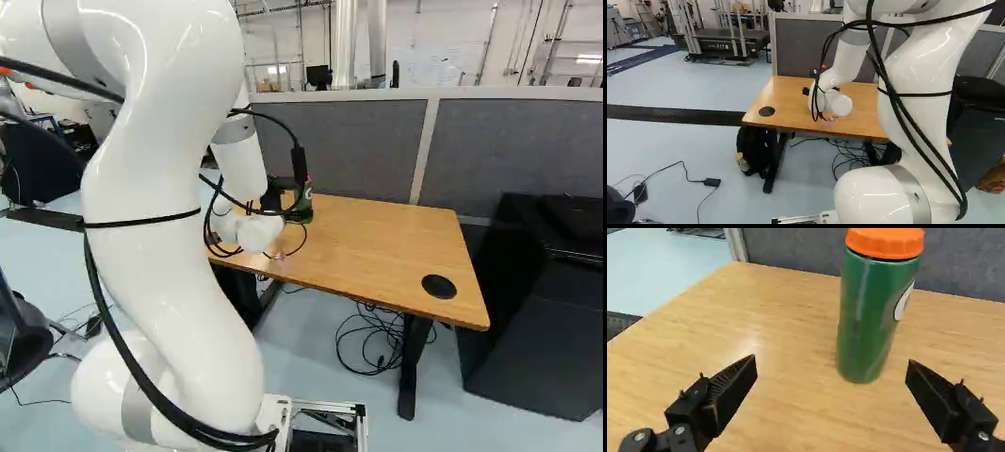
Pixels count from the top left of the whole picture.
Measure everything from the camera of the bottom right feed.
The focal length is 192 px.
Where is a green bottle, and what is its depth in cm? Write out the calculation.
Location: (871, 311)
Edges: (840, 289), (908, 296)
Span in pixels = sqrt((908 - 840)^2 + (296 - 289)^2) = 68 px
True span: about 6.6 cm
Depth = focal length * true span / span in pixels = 192 * 6.6 / 68 = 18.6 cm
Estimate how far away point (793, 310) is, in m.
0.40
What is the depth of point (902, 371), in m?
0.29
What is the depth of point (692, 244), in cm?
242.3
